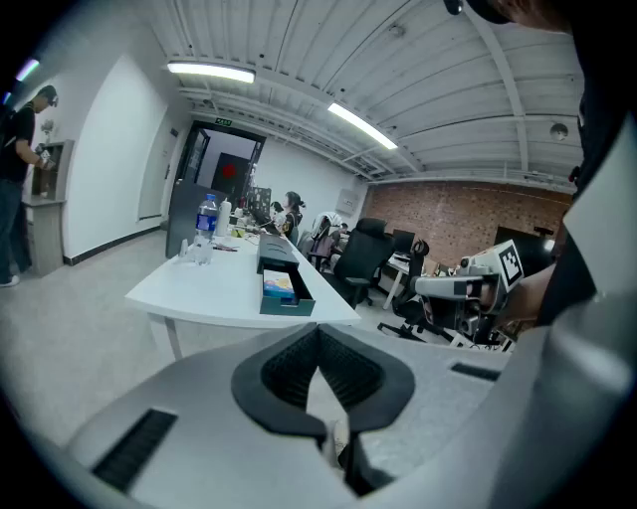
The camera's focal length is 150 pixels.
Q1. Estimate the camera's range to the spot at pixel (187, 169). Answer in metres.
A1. 2.37 metres

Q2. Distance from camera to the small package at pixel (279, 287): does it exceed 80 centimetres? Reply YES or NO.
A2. NO

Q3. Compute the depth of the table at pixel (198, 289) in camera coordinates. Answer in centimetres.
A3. 32 centimetres

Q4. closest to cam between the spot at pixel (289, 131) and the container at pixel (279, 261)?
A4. the container at pixel (279, 261)

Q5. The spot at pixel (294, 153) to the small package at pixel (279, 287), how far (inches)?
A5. 149 inches

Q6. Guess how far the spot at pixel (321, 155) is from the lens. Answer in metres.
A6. 3.51 metres

